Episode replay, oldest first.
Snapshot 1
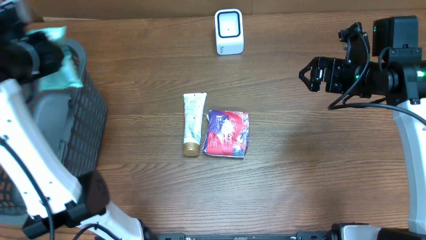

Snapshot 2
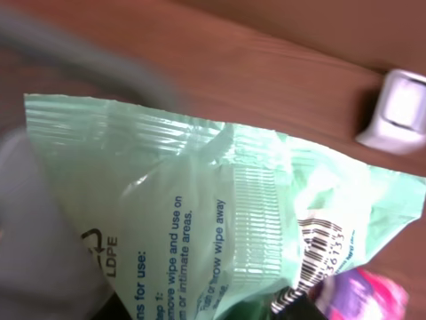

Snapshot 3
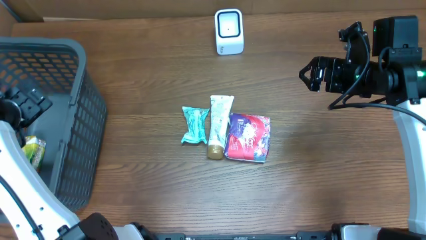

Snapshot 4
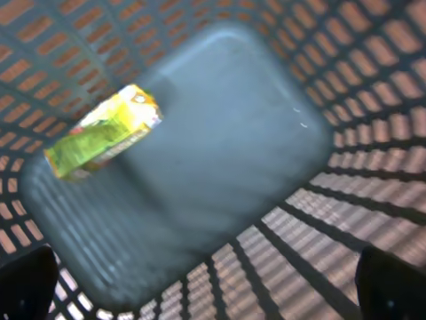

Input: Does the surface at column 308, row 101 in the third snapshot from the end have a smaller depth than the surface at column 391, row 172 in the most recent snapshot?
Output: No.
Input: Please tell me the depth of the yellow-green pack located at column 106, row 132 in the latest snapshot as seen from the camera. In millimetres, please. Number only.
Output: 309
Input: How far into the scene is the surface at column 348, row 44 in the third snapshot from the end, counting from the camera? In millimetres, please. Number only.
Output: 561
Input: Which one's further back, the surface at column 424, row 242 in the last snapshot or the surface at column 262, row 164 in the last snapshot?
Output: surface at column 262, row 164 in the last snapshot
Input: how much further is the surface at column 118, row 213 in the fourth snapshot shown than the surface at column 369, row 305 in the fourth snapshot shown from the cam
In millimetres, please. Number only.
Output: 273
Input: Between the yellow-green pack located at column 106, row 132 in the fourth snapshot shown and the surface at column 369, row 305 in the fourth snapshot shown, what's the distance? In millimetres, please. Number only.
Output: 287
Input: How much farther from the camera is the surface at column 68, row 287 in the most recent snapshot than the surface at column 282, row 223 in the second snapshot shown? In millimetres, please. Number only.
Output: 252
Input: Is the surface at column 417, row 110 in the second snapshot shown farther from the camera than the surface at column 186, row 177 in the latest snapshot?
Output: Yes.
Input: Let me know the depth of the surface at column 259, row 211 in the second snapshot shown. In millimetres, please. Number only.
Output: 74
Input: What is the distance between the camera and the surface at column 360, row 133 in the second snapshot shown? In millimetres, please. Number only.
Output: 558
